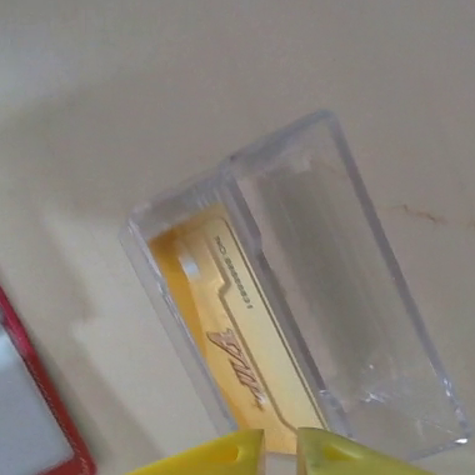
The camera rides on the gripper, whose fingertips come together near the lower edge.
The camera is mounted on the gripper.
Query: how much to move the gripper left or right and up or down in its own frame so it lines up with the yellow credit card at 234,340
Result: 16 mm to the left, 21 mm down.
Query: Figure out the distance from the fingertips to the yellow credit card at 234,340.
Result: 74 mm.
